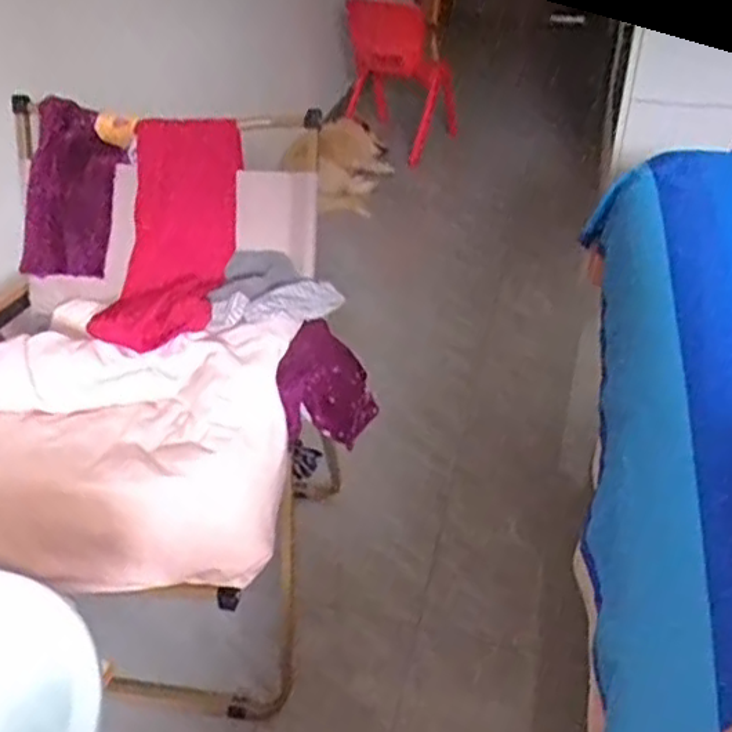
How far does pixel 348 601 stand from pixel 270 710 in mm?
273

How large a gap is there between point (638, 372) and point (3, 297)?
3.151 ft

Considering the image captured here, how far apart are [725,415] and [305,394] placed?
52.4 cm

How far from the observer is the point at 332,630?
51.62 inches

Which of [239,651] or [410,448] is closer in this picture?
[239,651]

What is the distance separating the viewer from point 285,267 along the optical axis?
1.200m

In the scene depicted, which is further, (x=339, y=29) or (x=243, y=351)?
(x=339, y=29)

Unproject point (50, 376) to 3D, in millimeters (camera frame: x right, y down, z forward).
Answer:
(-433, 14, 1075)

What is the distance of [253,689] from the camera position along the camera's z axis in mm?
1260

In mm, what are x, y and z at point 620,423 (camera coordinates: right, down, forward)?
(332, 75, 1021)

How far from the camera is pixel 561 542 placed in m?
1.505

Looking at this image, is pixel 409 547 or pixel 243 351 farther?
pixel 409 547

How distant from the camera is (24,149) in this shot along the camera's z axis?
1218 millimetres

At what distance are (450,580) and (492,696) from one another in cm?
24.2

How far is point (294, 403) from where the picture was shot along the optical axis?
101.8 centimetres

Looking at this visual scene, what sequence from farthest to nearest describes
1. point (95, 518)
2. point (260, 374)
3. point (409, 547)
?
point (409, 547) → point (260, 374) → point (95, 518)

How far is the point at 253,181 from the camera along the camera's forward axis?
118.3 centimetres

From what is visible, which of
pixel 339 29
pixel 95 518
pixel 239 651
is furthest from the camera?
pixel 339 29

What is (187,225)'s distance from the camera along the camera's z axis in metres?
1.219

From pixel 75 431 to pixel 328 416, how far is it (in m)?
0.328

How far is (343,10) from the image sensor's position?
2592 mm

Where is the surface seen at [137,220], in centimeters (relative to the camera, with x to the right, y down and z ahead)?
(-35.9, -22.9, 123.1)

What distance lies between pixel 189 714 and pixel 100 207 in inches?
31.59
